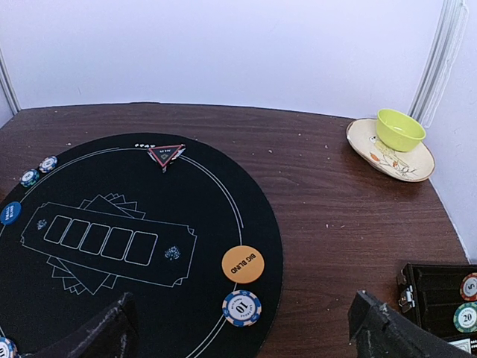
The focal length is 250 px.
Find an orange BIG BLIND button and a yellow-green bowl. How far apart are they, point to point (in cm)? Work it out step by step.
Orange BIG BLIND button: pixel (242, 262), depth: about 28.1 cm
Yellow-green bowl: pixel (391, 132), depth: about 41.7 cm
Difference across the image: about 33.6 cm
Depth difference = 41.7 - 28.1 = 13.6 cm
Distance = sqrt(difference across the image^2 + depth difference^2) = sqrt(33.6^2 + 13.6^2) = 36.2 cm
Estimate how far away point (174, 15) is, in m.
0.44
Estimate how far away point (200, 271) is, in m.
0.27
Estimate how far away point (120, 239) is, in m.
0.29
